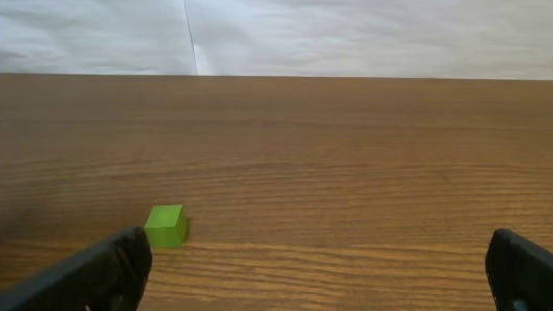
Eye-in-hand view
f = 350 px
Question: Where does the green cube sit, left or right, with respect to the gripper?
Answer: left

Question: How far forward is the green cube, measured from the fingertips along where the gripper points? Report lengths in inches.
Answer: approx. 5.0 inches

